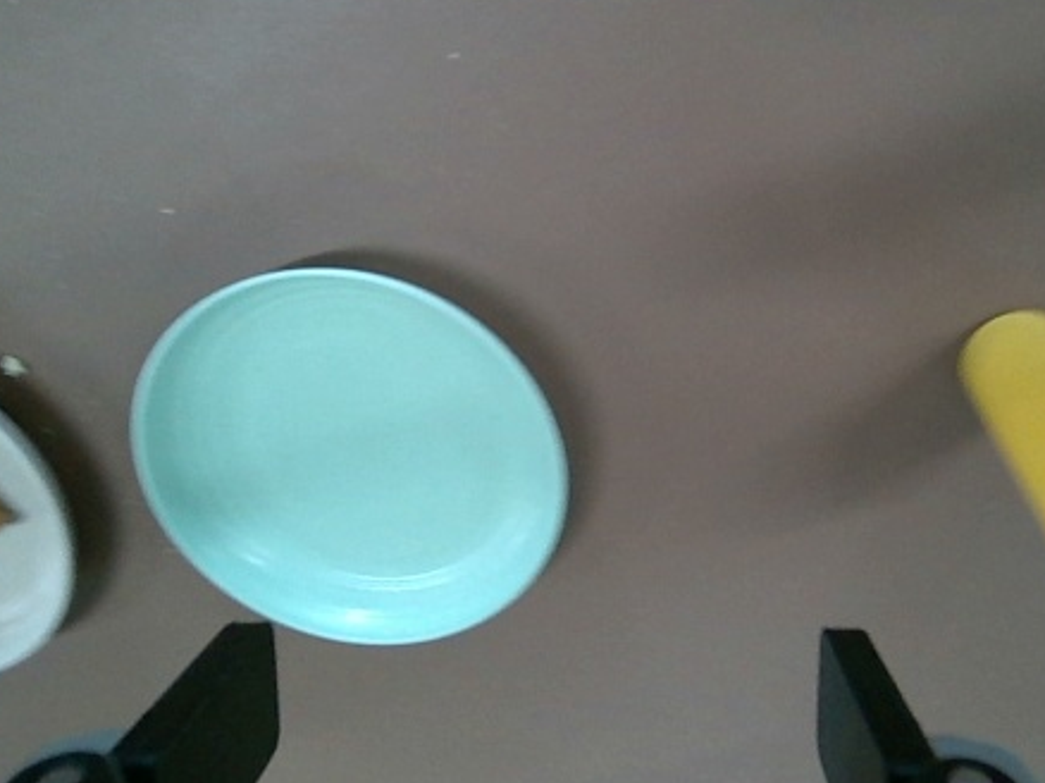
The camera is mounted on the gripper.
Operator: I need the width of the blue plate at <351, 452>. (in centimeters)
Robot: The blue plate at <351, 452>: about 19.9 cm.
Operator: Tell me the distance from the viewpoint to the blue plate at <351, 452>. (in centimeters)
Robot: It's about 43.9 cm away.
